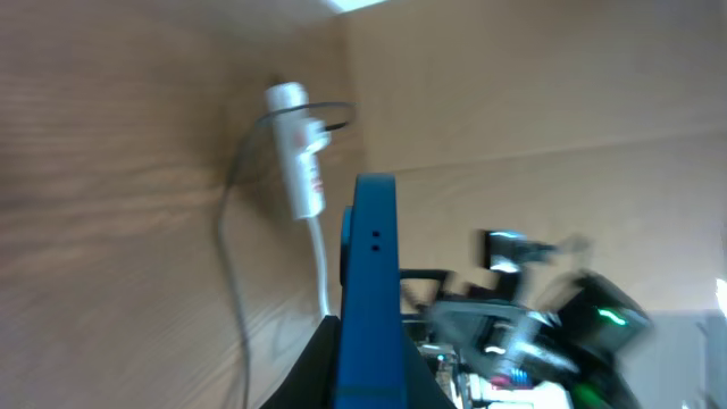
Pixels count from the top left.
Along the camera's viewing axis, the point at (671, 201) is 793 millimetres out.
Along the camera's viewing axis, the point at (187, 68) is 388 millimetres out.
Along the camera's viewing axis, the point at (692, 247) is 803 millimetres out.
